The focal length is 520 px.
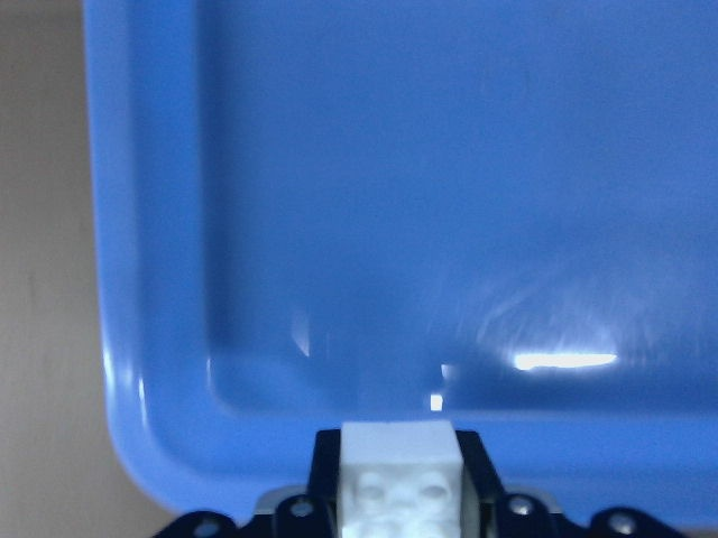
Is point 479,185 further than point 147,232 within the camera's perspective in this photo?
Yes

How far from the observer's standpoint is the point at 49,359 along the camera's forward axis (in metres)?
0.207

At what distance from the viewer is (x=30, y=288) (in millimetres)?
203

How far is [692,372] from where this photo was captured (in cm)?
19.4

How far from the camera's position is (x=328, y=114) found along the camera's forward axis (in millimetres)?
189

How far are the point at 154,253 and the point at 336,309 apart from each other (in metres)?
0.067

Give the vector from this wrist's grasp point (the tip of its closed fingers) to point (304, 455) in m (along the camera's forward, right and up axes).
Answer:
(0.015, -0.032, -0.005)

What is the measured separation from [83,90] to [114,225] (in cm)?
6.6

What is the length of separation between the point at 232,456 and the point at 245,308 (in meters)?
0.054

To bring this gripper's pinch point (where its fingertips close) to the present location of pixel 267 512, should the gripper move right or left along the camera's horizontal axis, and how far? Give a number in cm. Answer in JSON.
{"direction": "left", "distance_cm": 3.2}

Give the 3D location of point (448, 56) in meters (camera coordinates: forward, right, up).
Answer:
(0.185, 0.031, 0.076)

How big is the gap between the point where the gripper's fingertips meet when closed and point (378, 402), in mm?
39

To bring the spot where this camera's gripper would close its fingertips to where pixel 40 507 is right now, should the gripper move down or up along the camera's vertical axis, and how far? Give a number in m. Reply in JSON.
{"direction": "down", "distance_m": 0.041}

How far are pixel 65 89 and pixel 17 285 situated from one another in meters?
0.078

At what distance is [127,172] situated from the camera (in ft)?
0.527

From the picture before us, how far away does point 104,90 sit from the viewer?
6.16 inches

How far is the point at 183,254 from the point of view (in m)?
0.184

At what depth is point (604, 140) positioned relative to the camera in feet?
0.613

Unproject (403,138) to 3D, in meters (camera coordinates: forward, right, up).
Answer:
(0.189, 0.015, 0.048)

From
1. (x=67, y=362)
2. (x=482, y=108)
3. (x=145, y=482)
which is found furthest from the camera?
(x=67, y=362)

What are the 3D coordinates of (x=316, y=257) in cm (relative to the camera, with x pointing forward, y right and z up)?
(19.6, -1.7, 0.5)

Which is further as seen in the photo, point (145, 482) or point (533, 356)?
point (533, 356)

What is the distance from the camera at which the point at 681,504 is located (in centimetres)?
16.3

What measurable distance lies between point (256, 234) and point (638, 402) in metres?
0.150

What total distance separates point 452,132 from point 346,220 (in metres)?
0.050

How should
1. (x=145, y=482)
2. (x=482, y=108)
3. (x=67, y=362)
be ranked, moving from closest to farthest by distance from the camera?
(x=145, y=482) → (x=482, y=108) → (x=67, y=362)

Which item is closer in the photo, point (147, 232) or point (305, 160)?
point (147, 232)
